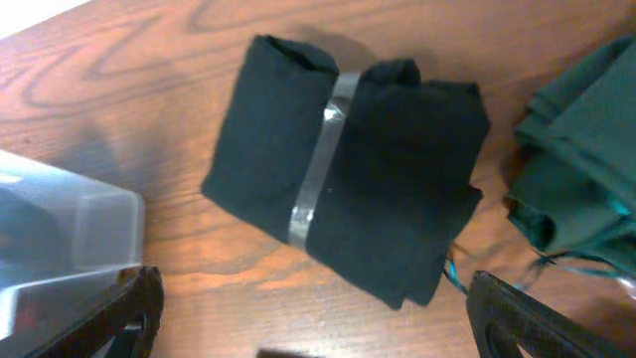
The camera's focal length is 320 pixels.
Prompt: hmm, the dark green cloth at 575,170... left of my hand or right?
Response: Right.

